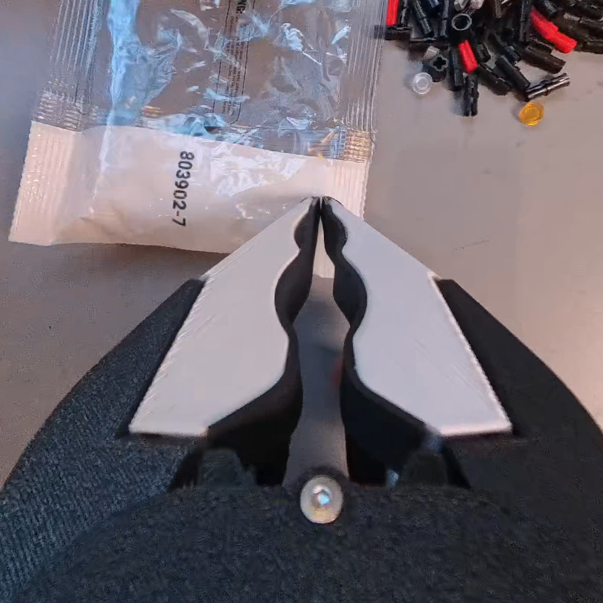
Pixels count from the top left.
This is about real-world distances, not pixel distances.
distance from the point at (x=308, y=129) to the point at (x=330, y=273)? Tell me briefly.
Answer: Approximately 62 millimetres.
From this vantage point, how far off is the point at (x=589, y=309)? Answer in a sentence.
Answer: I'd say 137 millimetres.
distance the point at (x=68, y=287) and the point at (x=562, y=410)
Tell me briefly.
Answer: About 186 millimetres.
